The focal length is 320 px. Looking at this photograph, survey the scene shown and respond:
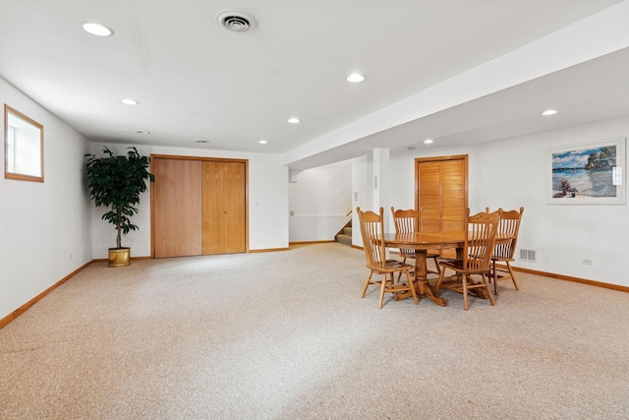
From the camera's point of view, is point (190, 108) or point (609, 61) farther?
point (190, 108)

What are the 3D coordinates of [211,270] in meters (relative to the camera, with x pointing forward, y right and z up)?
(5.30, -1.71, -1.01)

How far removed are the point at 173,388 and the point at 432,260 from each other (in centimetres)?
546

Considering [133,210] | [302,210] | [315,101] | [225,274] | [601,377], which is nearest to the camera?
[601,377]

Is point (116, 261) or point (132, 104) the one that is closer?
point (132, 104)

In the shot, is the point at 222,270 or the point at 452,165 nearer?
the point at 222,270

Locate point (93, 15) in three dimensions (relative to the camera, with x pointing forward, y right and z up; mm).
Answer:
(1975, -1367, 1205)

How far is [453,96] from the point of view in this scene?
293cm

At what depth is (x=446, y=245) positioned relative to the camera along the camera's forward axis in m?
3.42

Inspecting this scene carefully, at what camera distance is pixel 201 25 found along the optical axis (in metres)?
2.09

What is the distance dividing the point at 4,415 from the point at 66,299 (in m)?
2.39

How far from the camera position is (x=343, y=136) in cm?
481

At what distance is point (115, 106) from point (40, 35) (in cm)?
170

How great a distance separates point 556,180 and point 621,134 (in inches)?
37.2

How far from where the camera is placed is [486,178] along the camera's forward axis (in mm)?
5957

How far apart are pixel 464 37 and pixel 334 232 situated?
7465 mm

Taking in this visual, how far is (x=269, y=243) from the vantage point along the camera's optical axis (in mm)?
7418

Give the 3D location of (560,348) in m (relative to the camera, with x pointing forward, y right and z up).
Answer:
(2.46, 1.90, -1.07)

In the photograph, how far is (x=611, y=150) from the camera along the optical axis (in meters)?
4.28

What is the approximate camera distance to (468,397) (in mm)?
1845

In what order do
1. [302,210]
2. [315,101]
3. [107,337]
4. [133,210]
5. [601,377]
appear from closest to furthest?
[601,377], [107,337], [315,101], [133,210], [302,210]

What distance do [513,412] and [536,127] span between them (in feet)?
14.5

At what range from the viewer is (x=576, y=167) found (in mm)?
4645
